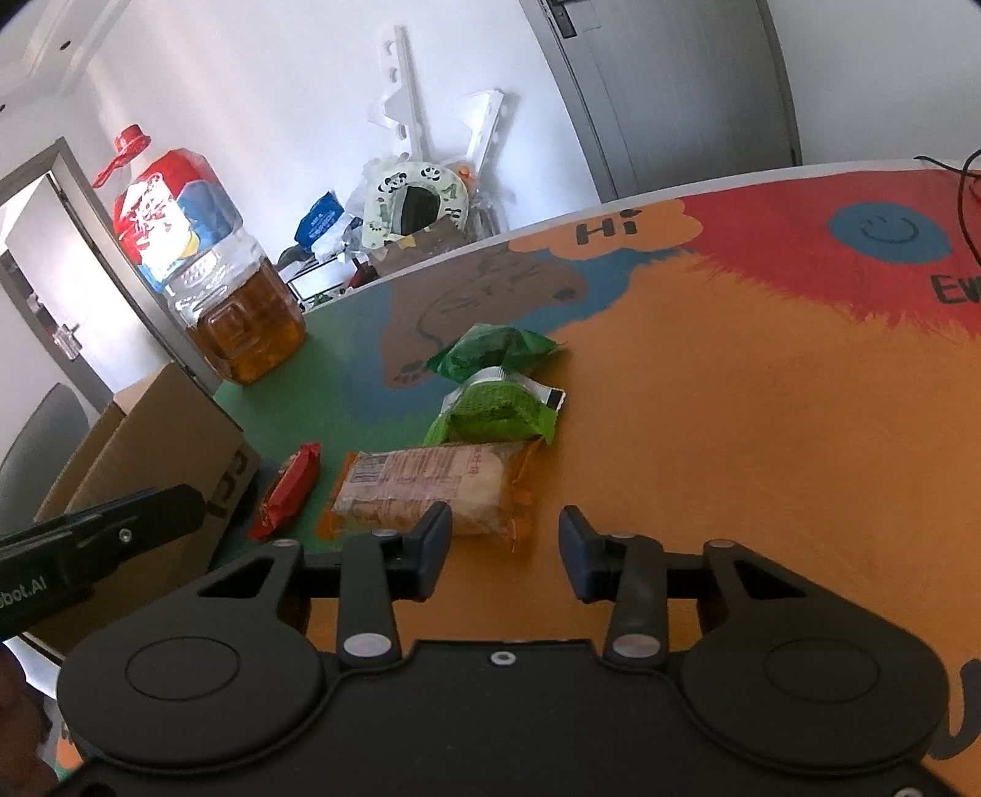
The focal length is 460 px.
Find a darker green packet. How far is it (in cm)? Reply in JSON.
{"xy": [488, 344], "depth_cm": 22.6}
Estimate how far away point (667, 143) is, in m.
1.451
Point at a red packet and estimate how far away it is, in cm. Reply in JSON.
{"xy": [298, 477], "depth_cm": 24.3}
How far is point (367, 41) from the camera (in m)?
1.273
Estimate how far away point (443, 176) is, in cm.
138.9
